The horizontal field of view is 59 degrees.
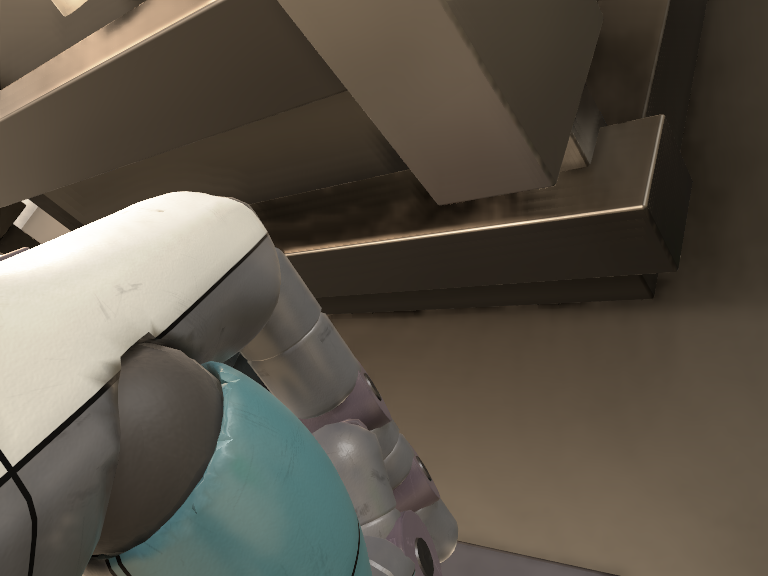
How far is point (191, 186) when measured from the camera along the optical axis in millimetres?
580

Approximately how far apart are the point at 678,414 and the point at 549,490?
0.249 feet

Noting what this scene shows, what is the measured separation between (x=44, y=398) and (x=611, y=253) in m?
0.298

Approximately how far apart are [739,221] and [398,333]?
231 mm

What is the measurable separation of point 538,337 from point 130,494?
14.06 inches

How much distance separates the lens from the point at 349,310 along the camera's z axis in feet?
1.761

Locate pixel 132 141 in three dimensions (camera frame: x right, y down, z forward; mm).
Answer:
(-147, -86, 399)

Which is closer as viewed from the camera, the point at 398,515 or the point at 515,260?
the point at 398,515

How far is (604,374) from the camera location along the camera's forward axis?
0.379m

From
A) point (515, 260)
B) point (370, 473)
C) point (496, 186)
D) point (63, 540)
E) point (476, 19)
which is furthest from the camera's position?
point (515, 260)

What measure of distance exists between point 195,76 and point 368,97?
0.347 feet

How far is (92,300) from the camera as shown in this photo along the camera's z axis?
0.094m

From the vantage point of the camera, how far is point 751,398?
326 mm

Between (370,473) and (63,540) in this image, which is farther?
(370,473)

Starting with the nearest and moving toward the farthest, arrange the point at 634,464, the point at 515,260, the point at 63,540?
1. the point at 63,540
2. the point at 634,464
3. the point at 515,260

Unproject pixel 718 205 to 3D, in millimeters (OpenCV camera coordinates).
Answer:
(197, -49, 402)

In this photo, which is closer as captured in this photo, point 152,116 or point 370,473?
point 370,473

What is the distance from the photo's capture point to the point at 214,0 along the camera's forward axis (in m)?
0.287

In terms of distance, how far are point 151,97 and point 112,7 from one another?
116 millimetres

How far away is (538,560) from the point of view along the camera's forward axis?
12.93 inches

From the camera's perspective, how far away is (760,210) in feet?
1.260

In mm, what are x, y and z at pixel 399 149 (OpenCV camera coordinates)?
(7, -59, 293)

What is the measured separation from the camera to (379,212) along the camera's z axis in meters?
0.418
